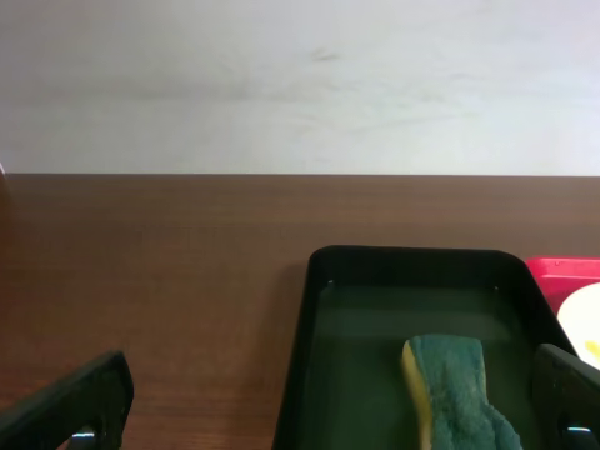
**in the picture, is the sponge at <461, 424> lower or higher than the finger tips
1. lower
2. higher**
1

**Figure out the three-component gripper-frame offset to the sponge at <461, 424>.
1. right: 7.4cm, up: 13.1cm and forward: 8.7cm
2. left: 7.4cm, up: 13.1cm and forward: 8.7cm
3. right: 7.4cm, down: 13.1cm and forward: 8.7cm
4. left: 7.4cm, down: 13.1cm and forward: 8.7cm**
3

